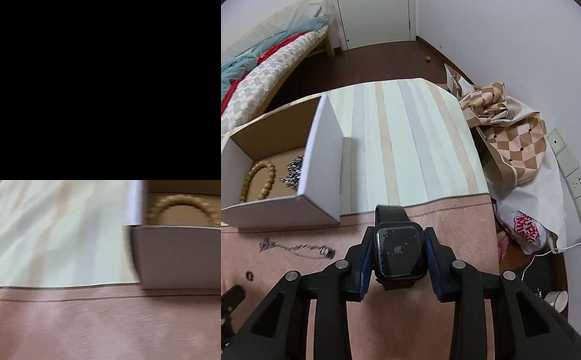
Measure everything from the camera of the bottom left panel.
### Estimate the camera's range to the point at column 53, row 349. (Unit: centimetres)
About 14.9 centimetres.

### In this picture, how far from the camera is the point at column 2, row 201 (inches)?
About 10.9 inches.

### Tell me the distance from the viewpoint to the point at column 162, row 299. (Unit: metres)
About 0.154 metres.

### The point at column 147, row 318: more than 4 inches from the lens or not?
Yes.

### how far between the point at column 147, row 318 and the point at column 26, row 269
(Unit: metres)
About 0.118 metres.

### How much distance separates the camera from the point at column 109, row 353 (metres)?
About 0.140 metres.

